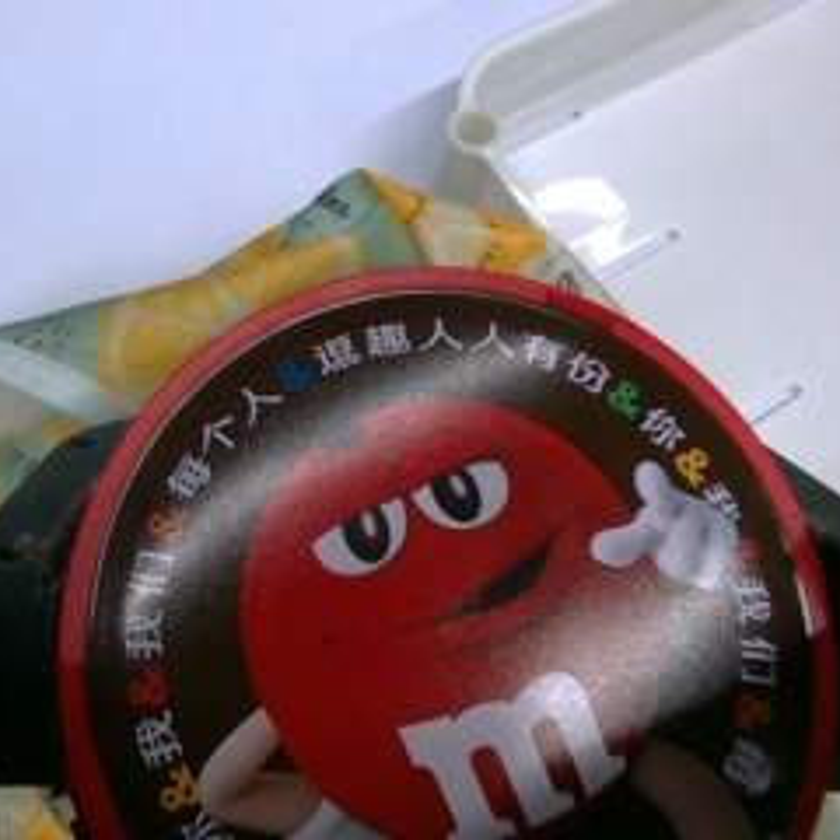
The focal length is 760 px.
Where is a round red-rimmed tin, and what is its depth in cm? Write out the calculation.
Pixel: (365, 621)
Opposite edges: (71, 553), (813, 553)
Apparent size = 813 - 71 = 742 px
Physical size ≈ 6.8 cm
Depth = focal length * physical size / apparent size = 760 * 6.8 / 742 = 7.0 cm
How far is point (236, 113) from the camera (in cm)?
26.7
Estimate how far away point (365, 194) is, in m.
0.15
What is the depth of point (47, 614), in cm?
7.0
